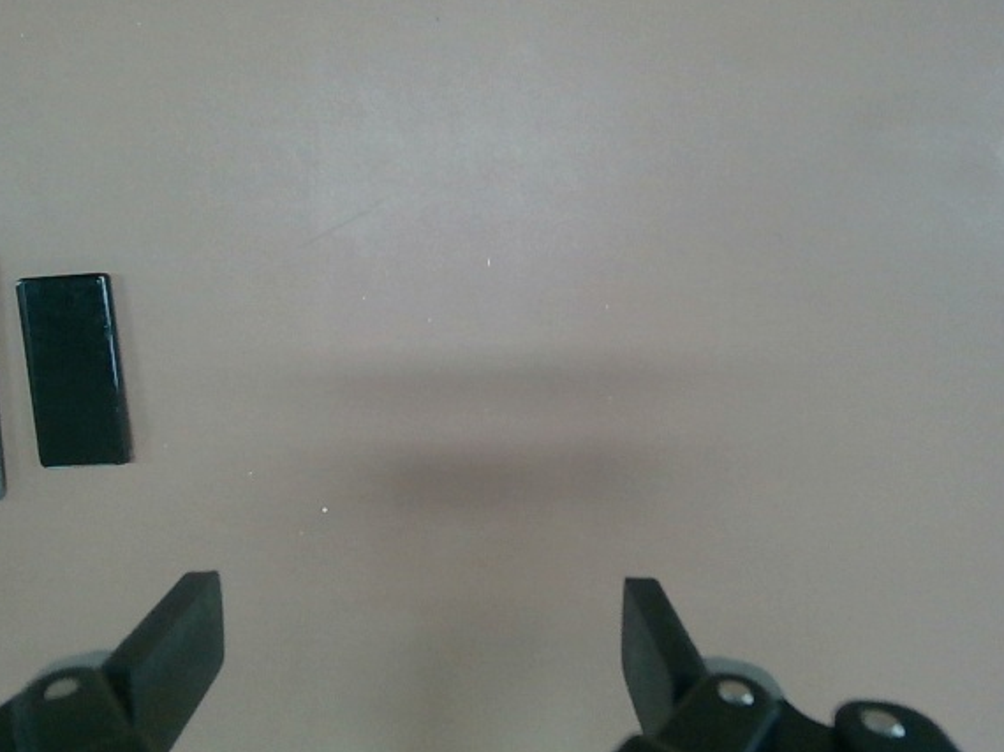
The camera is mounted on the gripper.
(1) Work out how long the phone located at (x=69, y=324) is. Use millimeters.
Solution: Estimated 154 mm.
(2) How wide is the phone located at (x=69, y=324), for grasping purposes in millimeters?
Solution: Around 77 mm, I'd say.
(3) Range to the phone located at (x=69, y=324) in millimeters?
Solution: 544 mm.
